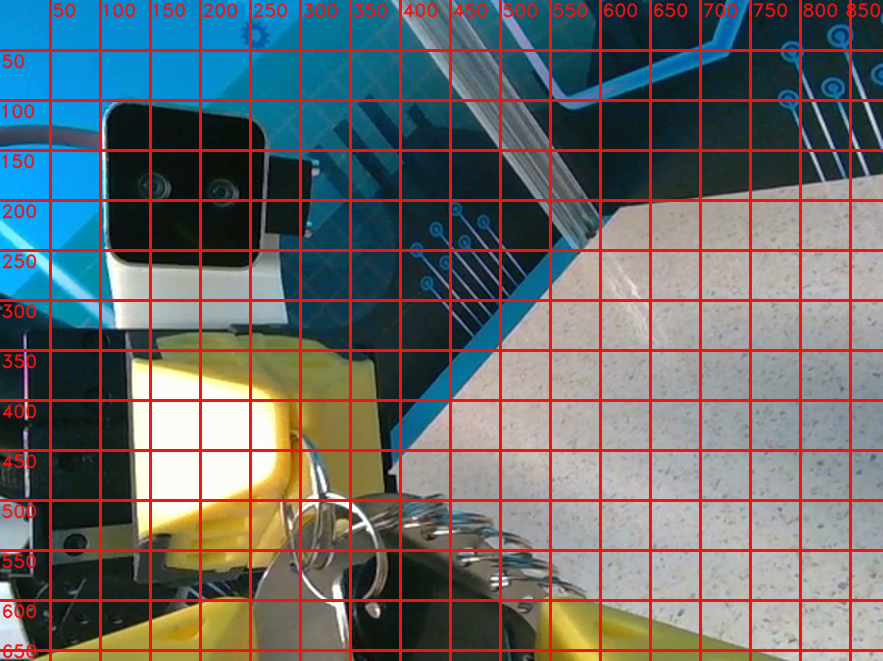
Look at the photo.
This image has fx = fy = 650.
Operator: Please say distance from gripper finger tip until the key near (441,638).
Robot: about 1.3 centimeters
